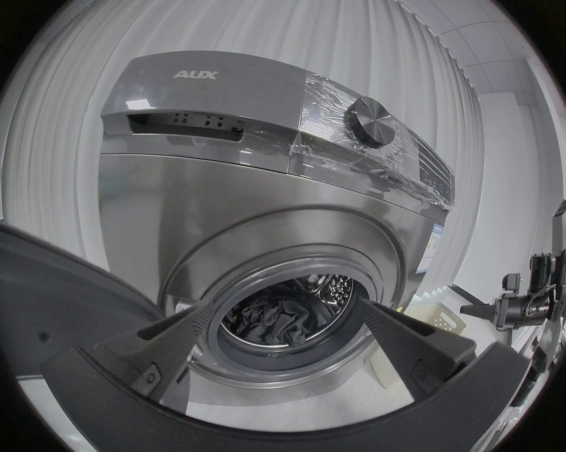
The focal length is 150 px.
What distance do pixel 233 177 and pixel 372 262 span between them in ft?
0.737

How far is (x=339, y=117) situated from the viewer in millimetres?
130

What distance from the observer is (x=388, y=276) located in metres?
0.235

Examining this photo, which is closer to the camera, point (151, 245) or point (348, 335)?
point (151, 245)

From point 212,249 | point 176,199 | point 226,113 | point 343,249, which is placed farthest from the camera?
point 343,249

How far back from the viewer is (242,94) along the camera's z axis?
10.6 cm

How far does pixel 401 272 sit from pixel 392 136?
23.8cm

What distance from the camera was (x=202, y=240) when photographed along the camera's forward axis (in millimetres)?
145

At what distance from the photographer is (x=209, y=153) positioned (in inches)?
4.73

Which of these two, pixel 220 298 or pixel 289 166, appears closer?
pixel 289 166

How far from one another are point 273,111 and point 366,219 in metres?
0.160

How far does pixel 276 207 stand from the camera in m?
0.149

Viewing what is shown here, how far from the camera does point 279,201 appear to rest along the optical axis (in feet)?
0.484

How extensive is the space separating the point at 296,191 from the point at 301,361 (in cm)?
39.3

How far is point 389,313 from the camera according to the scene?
0.063 metres

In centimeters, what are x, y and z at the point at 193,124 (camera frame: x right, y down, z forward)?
(-8.0, -9.0, 10.9)

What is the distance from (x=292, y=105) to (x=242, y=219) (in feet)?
0.390

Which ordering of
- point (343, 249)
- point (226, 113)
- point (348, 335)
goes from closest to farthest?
point (226, 113)
point (343, 249)
point (348, 335)

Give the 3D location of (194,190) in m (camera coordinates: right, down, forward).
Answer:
(-0.081, -0.033, 0.128)

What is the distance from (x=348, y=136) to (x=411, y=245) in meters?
0.218

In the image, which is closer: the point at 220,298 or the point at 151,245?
the point at 151,245

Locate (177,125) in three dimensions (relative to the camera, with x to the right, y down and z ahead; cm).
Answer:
(-9.5, -9.1, 10.7)

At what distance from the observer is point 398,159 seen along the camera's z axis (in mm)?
156
